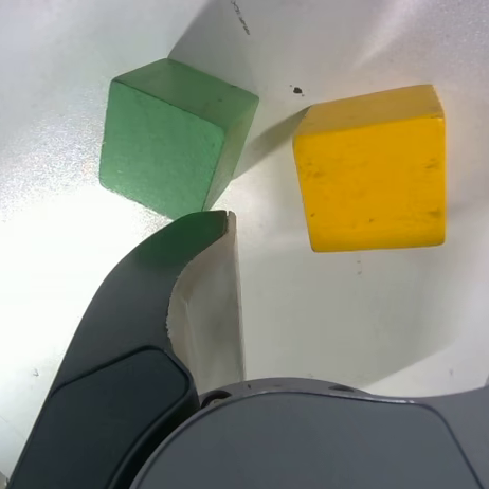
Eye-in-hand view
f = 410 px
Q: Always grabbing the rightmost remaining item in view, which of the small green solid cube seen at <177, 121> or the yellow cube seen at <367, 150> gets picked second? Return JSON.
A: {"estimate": "the small green solid cube"}
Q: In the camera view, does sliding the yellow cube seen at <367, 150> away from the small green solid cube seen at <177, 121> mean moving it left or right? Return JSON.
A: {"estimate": "right"}
